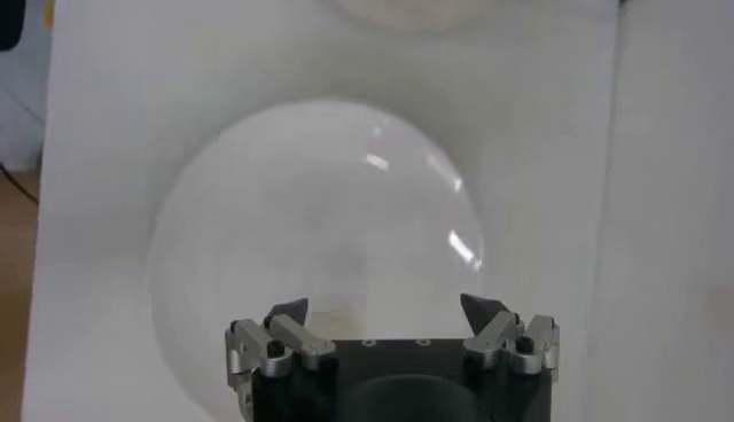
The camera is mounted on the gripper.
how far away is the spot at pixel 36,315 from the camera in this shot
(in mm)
295mm
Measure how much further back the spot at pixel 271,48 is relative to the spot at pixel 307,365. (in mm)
197mm
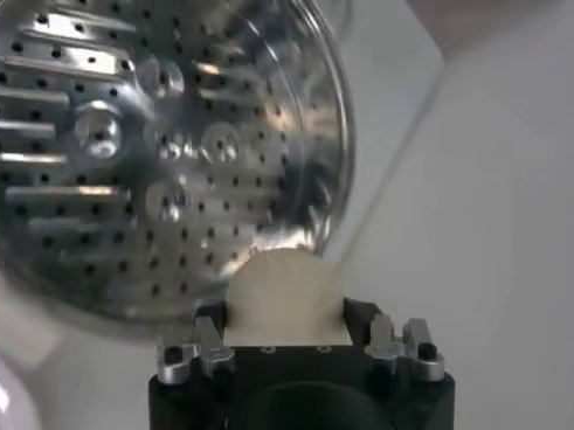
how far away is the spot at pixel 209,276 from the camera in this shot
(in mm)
340mm
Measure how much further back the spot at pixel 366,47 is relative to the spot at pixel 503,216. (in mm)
180mm
